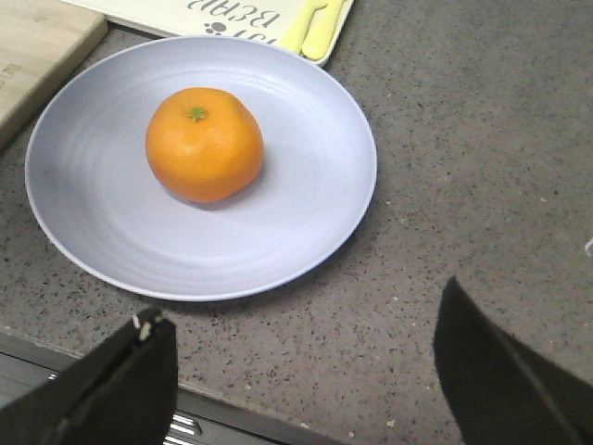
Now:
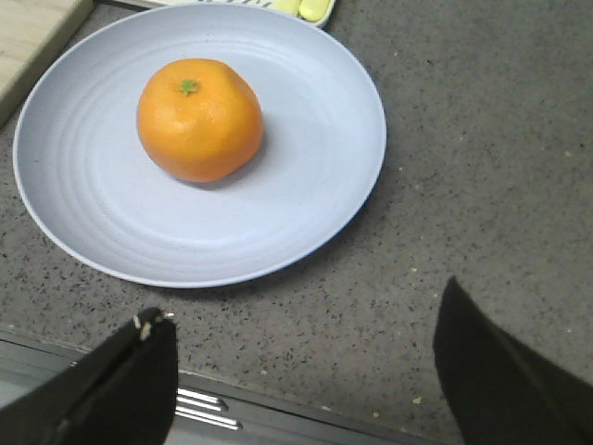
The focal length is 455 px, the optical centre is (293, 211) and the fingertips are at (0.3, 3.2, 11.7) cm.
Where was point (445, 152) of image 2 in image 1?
[430, 190]
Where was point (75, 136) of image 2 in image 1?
[85, 151]
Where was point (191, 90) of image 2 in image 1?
[199, 116]
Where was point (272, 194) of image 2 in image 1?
[268, 218]
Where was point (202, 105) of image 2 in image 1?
[209, 131]
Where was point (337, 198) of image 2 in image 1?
[328, 226]
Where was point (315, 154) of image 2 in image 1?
[310, 183]
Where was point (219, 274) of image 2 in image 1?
[211, 290]
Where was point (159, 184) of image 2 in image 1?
[161, 201]
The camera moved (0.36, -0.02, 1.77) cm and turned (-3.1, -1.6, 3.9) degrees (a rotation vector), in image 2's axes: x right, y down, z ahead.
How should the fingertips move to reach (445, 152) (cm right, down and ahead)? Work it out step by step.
Same point in image 1: (430, 190)
Lens distortion: small
Without the rotation = (430, 190) rotated by (3.1, 1.6, -3.9) degrees = (442, 155)
Parallax in x = 442 − 445 = -3 px, too small to triangulate
Depth ≈ 31.8 cm
Right of the camera = (x − centre x) × depth ÷ focal length = (445 − 293) × 31.8 ÷ 455 = 10.6 cm
Down from the camera = (y − centre y) × depth ÷ focal length = (152 − 211) × 31.8 ÷ 455 = -4.1 cm
From the fingertips = (right, down, depth) − fingertips = (10.6, -4.1, 31.8) − (0.3, 3.2, 11.7) = (10.3, -7.3, 20.1) cm
Between the fingers? no
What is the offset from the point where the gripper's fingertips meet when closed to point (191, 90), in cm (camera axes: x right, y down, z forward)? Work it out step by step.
Same point in image 1: (199, 116)
Lens distortion: small
Without the rotation = (199, 116) rotated by (3.1, 1.6, -3.9) degrees = (204, 97)
Parallax in x = 204 − 191 = 13 px
Pixels from centre = 204 − 293 = -89 px
Depth = (focal length × move right − pixels from centre × move ahead) ÷ parallax = (455 × 0.36 − (-89) × 1.77) ÷ 13 = (163.8 − (-157.53)) ÷ 13 = 321.33 ÷ 13 = 24.7 cm
Right of the camera = (x − centre x) × depth ÷ focal length = (191 − 293) × 24.7 ÷ 455 = -5.5 cm
Down from the camera = (y − centre y) × depth ÷ focal length = (90 − 211) × 24.7 ÷ 455 = -6.6 cm
From the fingertips = (right, down, depth) − fingertips = (-5.5, -6.6, 24.7) − (0.3, 3.2, 11.7) = (-5.8, -9.8, 13.0) cm
Between the fingers? no
